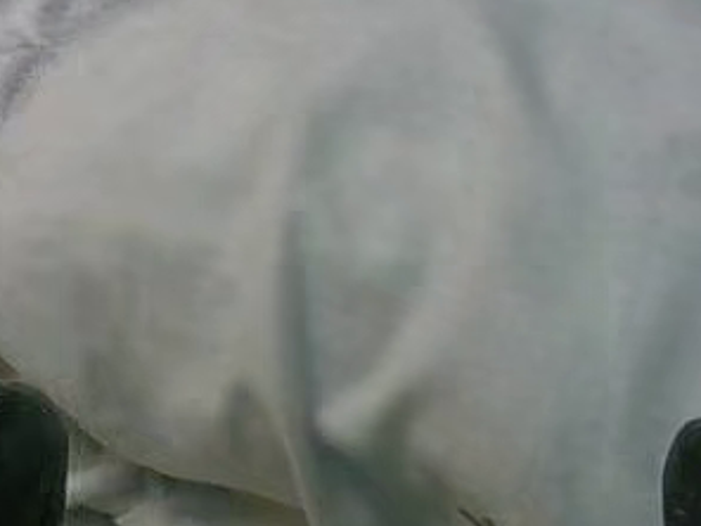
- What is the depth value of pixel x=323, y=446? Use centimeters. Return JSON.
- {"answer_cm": 19.6}
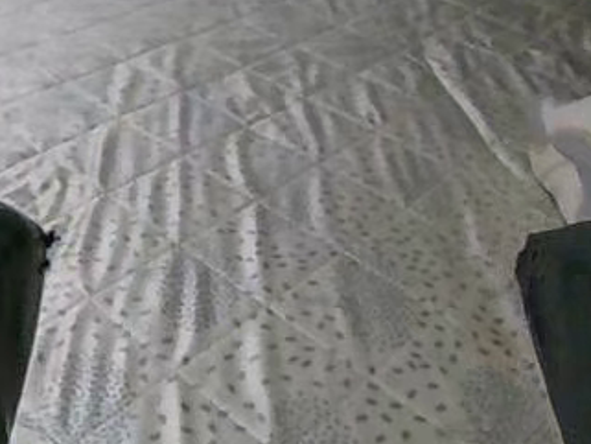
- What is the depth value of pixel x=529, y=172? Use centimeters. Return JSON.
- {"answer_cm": 81.7}
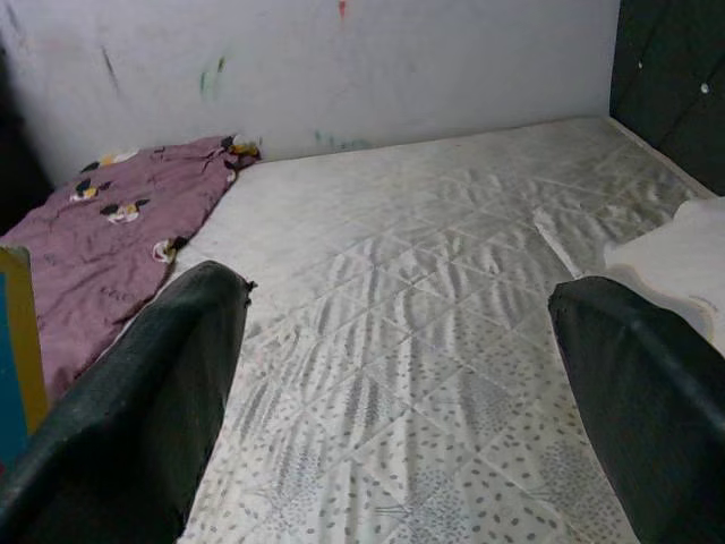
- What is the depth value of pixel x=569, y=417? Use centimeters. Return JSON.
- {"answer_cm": 54.6}
